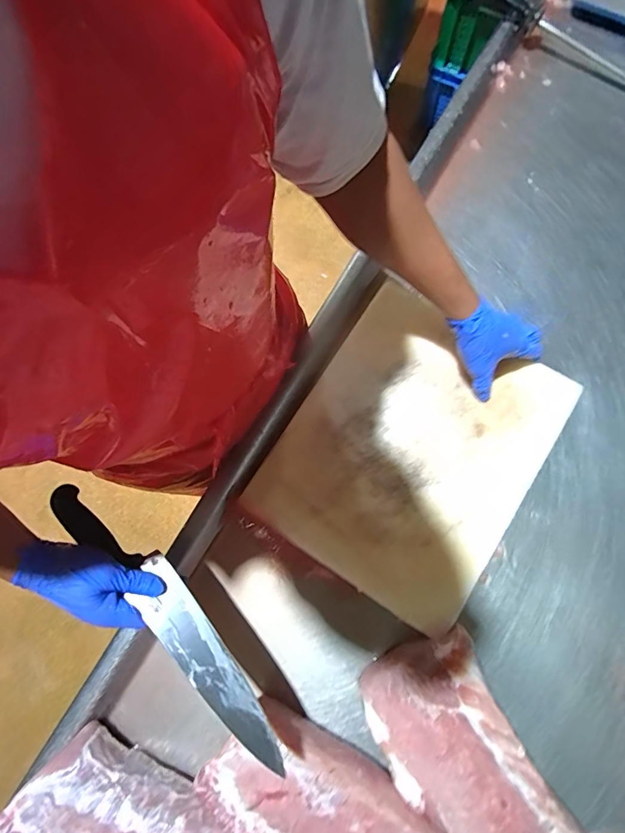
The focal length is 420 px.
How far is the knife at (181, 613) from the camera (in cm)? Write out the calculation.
Opposite edges: (56, 488), (285, 771)
True size parallel to the image plane ≈ 38.2 cm
Size in the image = √((285 - 56)² + (771 - 488)²) = 364 px
Distance from the camera = focal length · true size / size in the image = 420 · 38.2 / 364 = 44.1 cm
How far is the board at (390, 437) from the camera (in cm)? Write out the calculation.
Opposite edges: (539, 362), (398, 618)
True size parallel to the image plane ≈ 38.8 cm
Size in the image = √((539 - 398)² + (618 - 362)²) = 292 px
Distance from the camera = focal length · true size / size in the image = 420 · 38.8 / 292 = 55.8 cm
